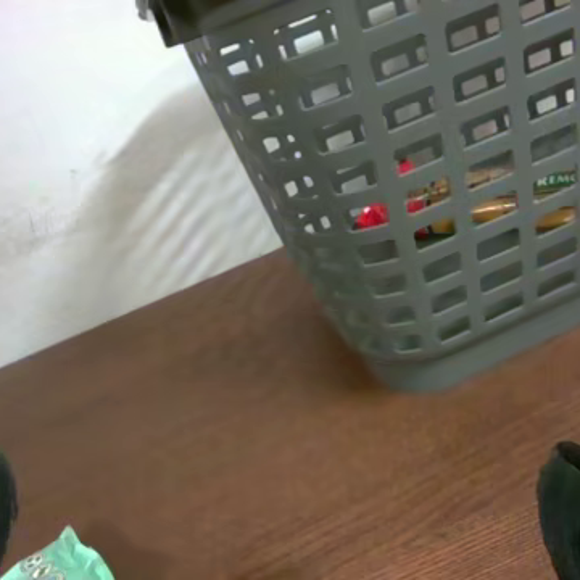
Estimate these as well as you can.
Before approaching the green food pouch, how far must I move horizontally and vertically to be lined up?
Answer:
Left: 13.2cm and down: 20.6cm.
